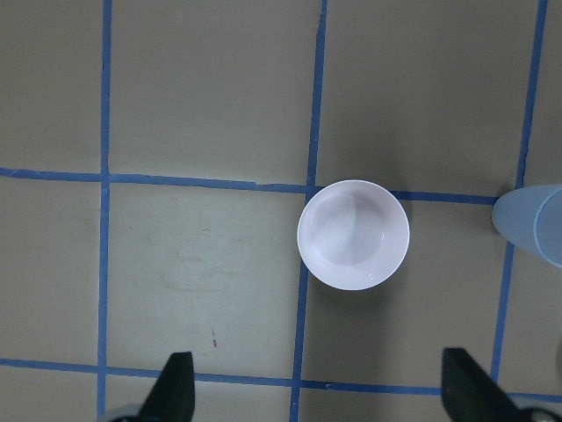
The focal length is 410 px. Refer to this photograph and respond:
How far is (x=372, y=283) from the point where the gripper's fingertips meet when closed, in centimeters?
29.3

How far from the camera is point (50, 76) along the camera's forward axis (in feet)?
1.524

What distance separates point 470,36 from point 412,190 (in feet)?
0.594

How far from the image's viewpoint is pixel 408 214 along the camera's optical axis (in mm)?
475

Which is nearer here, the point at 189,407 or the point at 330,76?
the point at 189,407

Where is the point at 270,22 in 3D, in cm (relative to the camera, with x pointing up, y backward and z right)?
(21.0, -45.3, -1.7)

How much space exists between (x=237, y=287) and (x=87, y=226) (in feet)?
0.634

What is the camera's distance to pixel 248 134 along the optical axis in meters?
0.468

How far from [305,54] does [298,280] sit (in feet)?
0.855

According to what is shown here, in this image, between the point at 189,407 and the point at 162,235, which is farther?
the point at 162,235

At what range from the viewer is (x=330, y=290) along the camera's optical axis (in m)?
0.487

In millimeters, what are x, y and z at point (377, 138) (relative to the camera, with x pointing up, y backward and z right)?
(82, -465, 106)

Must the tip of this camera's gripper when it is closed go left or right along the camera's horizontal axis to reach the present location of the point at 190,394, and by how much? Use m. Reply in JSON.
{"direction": "left", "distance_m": 0.045}

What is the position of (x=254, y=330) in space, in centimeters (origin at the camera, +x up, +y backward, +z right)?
(-14.6, -49.4, -3.7)

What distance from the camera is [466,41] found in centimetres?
45.2

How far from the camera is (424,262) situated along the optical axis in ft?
1.578

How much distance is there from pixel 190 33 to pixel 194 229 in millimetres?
223

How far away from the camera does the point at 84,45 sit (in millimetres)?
460

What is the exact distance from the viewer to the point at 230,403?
19.90 inches

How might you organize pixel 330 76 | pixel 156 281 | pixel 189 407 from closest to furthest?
pixel 189 407
pixel 330 76
pixel 156 281

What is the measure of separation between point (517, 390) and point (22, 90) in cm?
69.0

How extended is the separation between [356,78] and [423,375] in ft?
1.194

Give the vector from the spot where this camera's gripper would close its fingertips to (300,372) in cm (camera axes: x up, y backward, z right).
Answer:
(-14.1, -33.9, 0.8)

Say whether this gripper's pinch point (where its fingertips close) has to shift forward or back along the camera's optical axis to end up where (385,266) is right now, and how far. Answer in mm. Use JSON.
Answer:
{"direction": "forward", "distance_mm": 288}

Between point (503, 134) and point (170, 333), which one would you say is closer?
point (503, 134)

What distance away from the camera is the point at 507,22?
17.65 inches

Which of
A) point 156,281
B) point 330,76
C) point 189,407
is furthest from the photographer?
point 156,281
